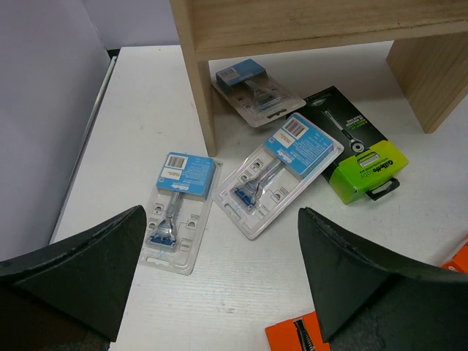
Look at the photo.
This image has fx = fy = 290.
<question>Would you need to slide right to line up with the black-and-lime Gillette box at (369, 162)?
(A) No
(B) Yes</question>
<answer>(B)</answer>
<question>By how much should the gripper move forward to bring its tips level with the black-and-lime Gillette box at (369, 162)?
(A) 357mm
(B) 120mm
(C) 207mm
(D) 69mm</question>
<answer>(C)</answer>
